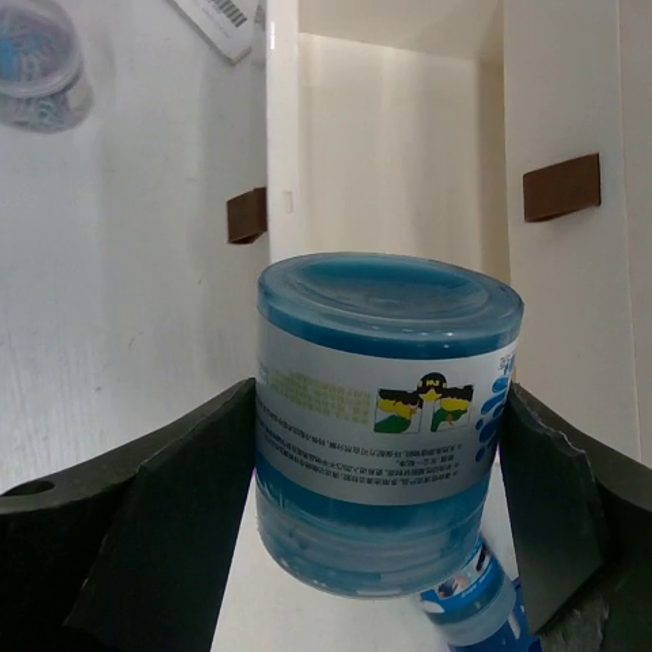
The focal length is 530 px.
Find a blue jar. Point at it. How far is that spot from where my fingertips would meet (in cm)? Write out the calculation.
Where the fingertips would meet: at (379, 393), depth ~ 14.9 cm
Blue jar: at (385, 353), depth ~ 10.1 cm
Ahead = object depth - fingertip depth = 10.1 - 14.9 = -4.8 cm
Right of the fingertips ~ 0.3 cm
Down from the fingertips ~ -1.3 cm
Total distance = sqrt(ahead**2 + right**2 + down**2) = sqrt((-4.8)**2 + 0.3**2 + (-1.3)**2) = 5.0 cm
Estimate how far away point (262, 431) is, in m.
0.123
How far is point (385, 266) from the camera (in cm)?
14.4
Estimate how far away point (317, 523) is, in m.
0.117
